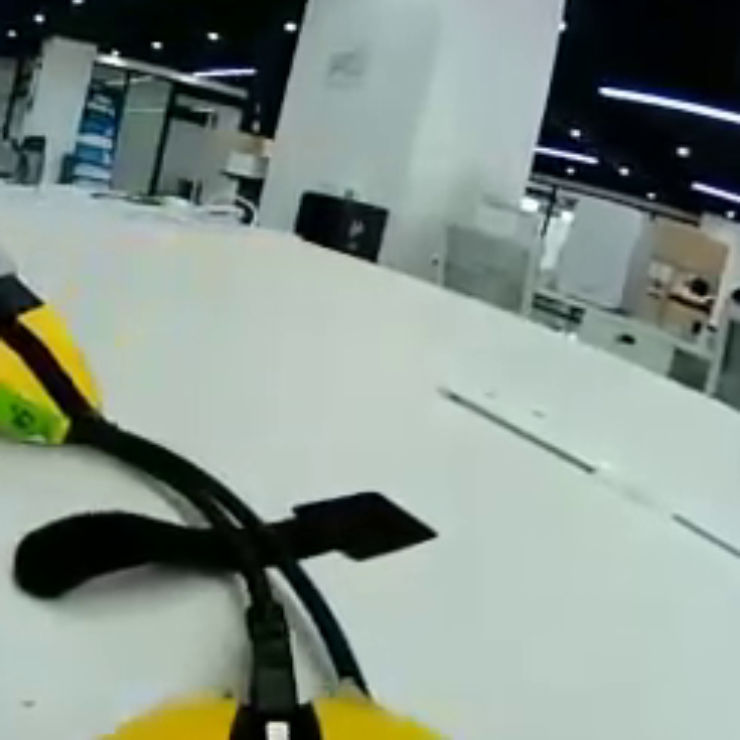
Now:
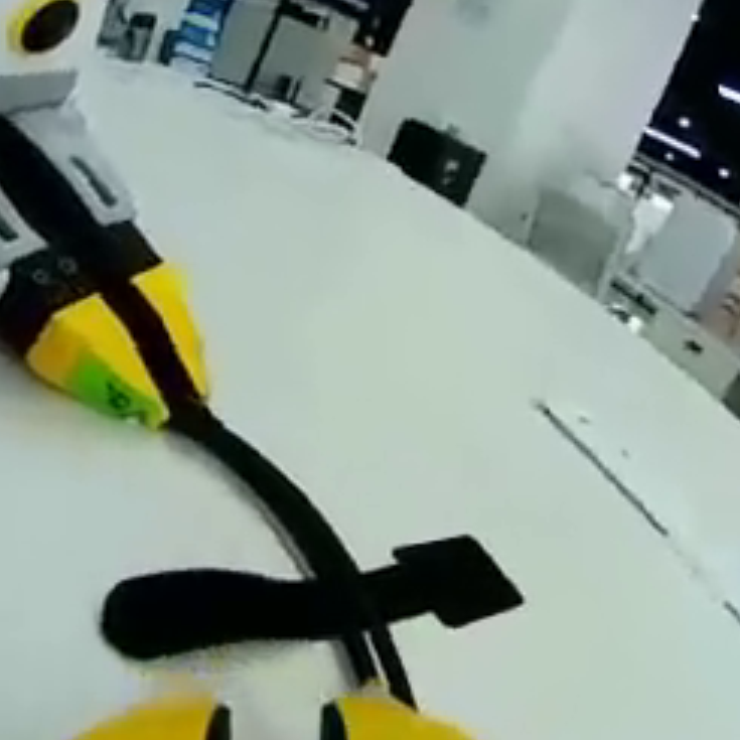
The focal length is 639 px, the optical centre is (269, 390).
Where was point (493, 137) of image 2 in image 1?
[390, 192]
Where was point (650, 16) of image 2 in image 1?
[517, 37]
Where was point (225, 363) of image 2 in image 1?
[124, 395]
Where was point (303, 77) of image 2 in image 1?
[202, 176]
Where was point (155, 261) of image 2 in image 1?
[37, 303]
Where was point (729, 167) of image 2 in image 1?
[628, 164]
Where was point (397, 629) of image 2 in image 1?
[306, 567]
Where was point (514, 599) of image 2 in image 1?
[426, 534]
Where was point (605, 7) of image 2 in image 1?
[471, 39]
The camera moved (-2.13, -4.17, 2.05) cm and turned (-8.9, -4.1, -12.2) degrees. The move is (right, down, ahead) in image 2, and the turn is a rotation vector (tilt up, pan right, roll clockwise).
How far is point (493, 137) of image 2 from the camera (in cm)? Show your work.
In image 1: (390, 192)
Lens distortion: too large to triangulate
Depth by eye ≈ 251.8 cm
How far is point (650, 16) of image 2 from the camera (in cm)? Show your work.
In image 1: (517, 37)
Lens distortion: too large to triangulate
Depth by eye ≈ 233.4 cm
